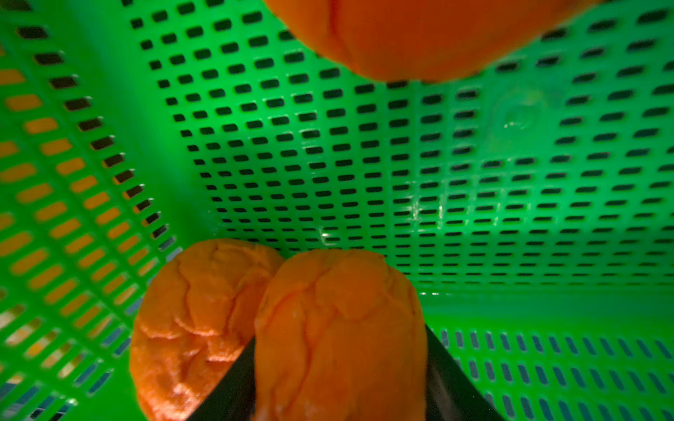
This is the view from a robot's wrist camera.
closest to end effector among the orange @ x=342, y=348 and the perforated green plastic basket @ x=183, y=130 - The orange
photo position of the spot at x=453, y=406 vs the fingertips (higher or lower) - Lower
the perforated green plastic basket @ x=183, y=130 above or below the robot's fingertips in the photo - Above
